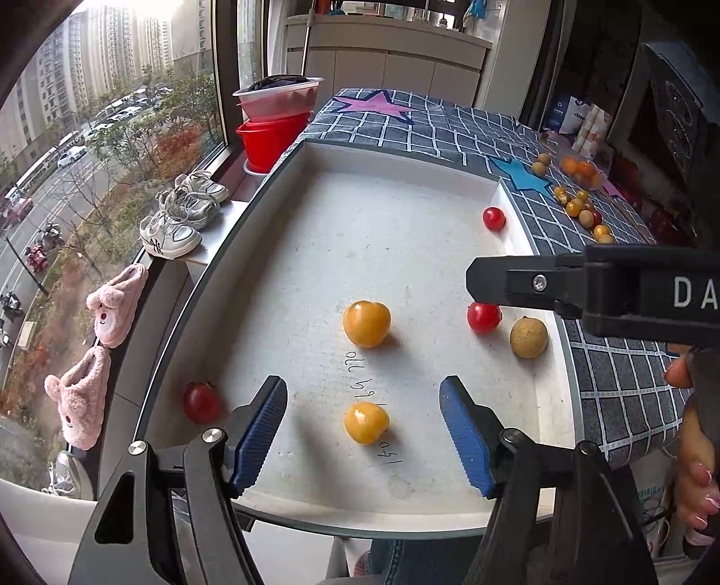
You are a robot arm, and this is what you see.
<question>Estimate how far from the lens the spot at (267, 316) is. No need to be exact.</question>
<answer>The spot at (267, 316) sits about 6 in away.</answer>
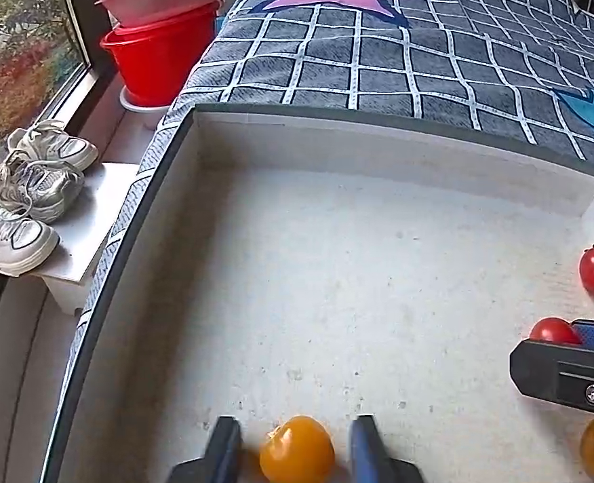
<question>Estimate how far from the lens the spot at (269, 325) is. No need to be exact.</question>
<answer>The spot at (269, 325) sits about 6 in away.</answer>
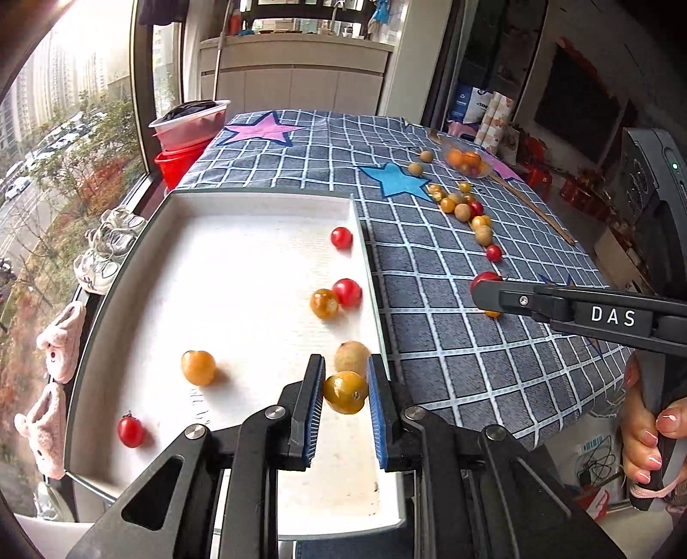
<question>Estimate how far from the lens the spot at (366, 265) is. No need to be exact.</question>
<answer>The spot at (366, 265) sits about 8 in away.</answer>
